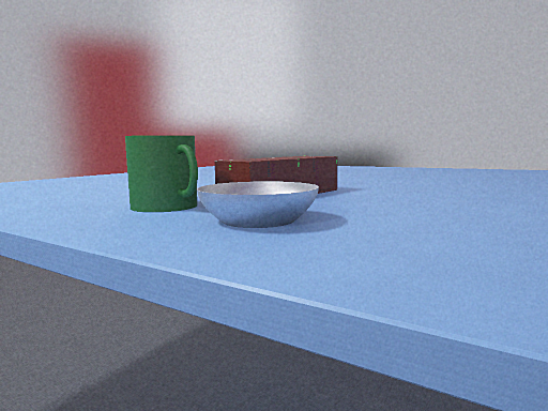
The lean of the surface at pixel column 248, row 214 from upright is 39 deg.
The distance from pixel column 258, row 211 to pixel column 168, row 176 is 174 millimeters.
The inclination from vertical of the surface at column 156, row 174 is 0 deg.
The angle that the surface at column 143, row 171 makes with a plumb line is 0 deg.
